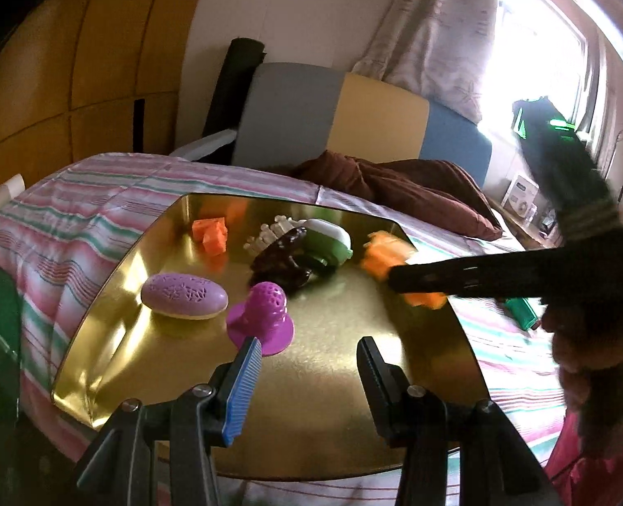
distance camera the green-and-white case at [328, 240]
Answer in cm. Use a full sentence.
Looking through the camera, the green-and-white case at [328, 240] is about 26.0 cm away.
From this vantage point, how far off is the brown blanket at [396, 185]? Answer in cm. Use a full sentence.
The camera sees the brown blanket at [396, 185] at a depth of 51.7 cm.
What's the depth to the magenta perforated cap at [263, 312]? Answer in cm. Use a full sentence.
The distance between the lens and the magenta perforated cap at [263, 312] is 17.4 cm.
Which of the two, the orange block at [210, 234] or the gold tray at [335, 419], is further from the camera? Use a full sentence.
In terms of distance to the camera, between the orange block at [210, 234] and the gold tray at [335, 419] the larger belongs to the orange block.
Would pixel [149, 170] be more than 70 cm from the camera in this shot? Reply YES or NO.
NO
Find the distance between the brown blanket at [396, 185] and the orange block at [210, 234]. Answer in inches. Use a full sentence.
The estimated distance from the orange block at [210, 234] to the brown blanket at [396, 185] is 16.2 in.
